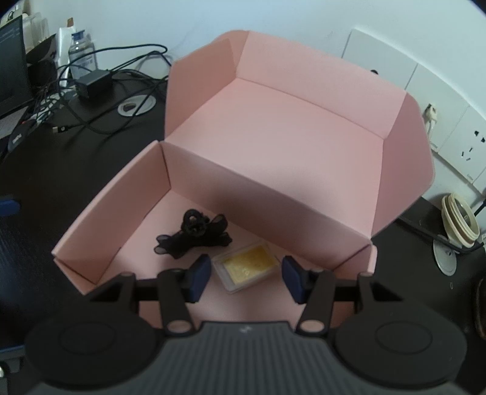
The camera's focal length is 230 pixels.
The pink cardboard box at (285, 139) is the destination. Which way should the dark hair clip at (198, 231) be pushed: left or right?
Right
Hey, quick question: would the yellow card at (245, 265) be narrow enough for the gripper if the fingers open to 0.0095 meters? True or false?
False
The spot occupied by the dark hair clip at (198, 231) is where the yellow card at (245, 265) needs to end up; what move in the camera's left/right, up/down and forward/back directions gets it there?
0.034 meters left, 0.027 meters up, 0.009 meters back
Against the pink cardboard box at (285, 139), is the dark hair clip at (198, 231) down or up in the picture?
Down
